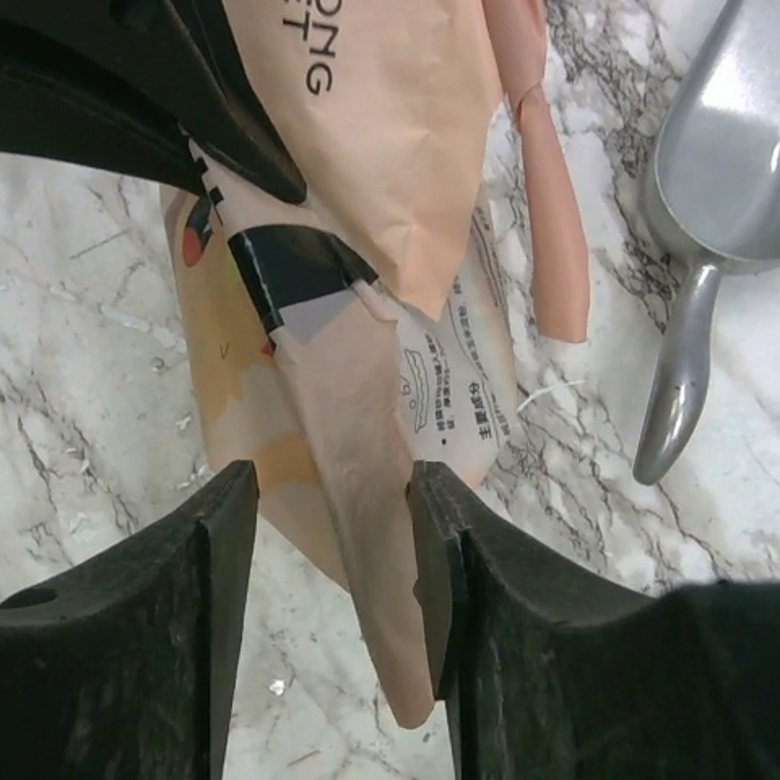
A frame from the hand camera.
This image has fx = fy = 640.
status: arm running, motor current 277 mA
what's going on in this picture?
black gripper fingers are around some crumpled paper packaging on a marbled surface, with a shiny scoop off to the right.
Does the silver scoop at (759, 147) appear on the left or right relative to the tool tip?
right
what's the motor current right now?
the motor current is 277 mA.
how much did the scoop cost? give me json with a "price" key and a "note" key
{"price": null, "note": "can't tell the price from the photo"}
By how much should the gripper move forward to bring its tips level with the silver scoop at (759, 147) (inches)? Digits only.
7.6
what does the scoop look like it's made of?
it looks like it's made of metal.
